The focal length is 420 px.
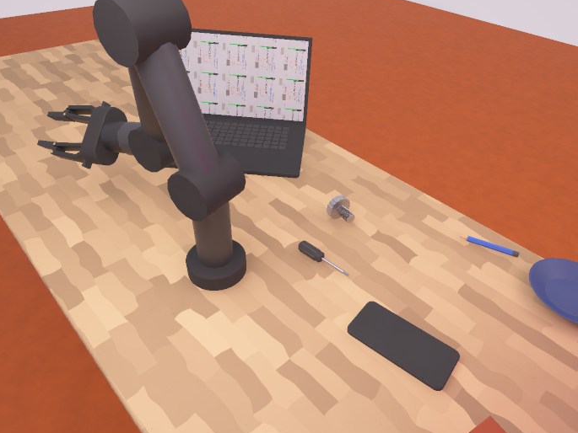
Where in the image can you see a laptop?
[252,96]

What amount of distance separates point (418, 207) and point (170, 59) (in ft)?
1.865

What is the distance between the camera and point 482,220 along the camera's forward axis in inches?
75.44

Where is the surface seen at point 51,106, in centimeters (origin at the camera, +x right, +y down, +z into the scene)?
(-63.3, -29.4, 114.9)

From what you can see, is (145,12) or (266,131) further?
(266,131)

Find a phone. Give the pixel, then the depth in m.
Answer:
(404, 344), 0.600 m

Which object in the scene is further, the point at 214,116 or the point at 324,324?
the point at 214,116

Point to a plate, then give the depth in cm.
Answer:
[577,292], 68.8 cm

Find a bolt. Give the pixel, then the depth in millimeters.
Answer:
(340,209), 801 millimeters

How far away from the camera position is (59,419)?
1196 mm

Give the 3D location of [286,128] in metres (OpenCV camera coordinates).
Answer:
(-0.006, -0.226, 1.075)

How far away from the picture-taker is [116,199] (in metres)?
0.853

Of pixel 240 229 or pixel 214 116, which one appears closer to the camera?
pixel 240 229

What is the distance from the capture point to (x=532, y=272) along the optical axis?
27.53 inches

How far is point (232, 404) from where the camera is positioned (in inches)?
21.17

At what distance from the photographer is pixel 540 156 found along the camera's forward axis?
7.808 ft

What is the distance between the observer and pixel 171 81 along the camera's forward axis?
20.06 inches

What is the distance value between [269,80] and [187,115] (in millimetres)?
585

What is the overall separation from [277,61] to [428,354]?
0.781 meters

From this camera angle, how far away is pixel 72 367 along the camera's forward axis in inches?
51.85

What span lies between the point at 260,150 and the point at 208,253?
406 millimetres
